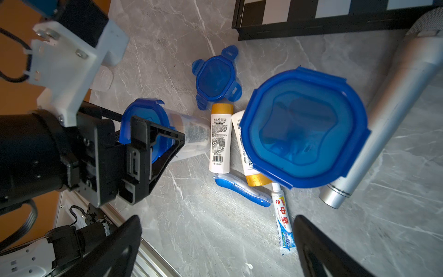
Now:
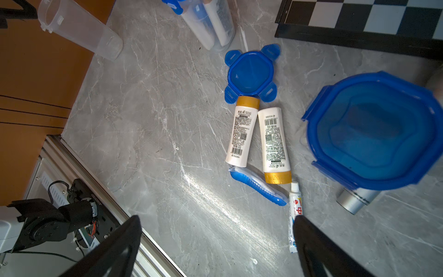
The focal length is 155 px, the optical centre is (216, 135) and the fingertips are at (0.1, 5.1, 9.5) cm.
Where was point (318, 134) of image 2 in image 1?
[252, 140]
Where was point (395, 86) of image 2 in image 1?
[311, 79]
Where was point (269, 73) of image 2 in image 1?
[231, 73]
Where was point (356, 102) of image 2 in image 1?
[280, 101]
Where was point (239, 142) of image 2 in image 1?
[219, 150]
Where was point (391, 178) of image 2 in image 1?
[322, 173]
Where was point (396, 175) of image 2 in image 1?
[325, 169]
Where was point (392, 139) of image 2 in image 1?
[318, 133]
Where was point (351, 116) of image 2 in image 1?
[278, 116]
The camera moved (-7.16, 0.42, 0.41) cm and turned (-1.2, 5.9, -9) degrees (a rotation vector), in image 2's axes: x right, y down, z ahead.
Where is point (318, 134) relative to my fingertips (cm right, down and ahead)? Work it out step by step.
Same point in image 1: (252, 140)
Lens distortion: small
With the camera's turn undone = (252, 140) rotated by (1.2, -5.9, 9) degrees = (235, 141)
Shift in x = 235 - 318 = -83 px
Pixels from centre = 235 - 216 = 19 px
Depth = (focal length * move right - pixels from centre * move ahead) / shift = (155 * (-7.16) - 19 * 0.41) / (-83) = (-1109.8 - 7.79) / (-83) = -1117.59 / (-83) = 13.5 cm
Right of the camera = (x - centre x) * depth / focal length = (318 - 216) * 13.5 / 155 = 8.9 cm
Down from the camera = (y - centre y) * depth / focal length = (134 - 135) * 13.5 / 155 = -0.1 cm
Offset = (right, down, depth) - fingertips = (8.9, -0.1, 13.5) - (0.1, 5.1, 9.5) = (8.8, -5.2, 4.0) cm
Between the fingers? no
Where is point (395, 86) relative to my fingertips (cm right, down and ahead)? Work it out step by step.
Same point in image 1: (311, 79)
Lens distortion: small
With the camera's turn undone = (311, 79) rotated by (1.2, -5.9, 9) degrees = (298, 92)
Shift in x = 298 - 395 = -97 px
Pixels from centre = 298 - 216 = 82 px
Depth = (focal length * move right - pixels from centre * move ahead) / shift = (155 * (-7.16) - 82 * 0.41) / (-97) = (-1109.8 - 33.62) / (-97) = -1143.42 / (-97) = 11.8 cm
Right of the camera: about 13.6 cm
Down from the camera: about -3.4 cm
Offset = (right, down, depth) - fingertips = (13.6, -3.4, 11.8) - (0.1, 5.1, 9.5) = (13.5, -8.5, 2.3) cm
Between the fingers? no
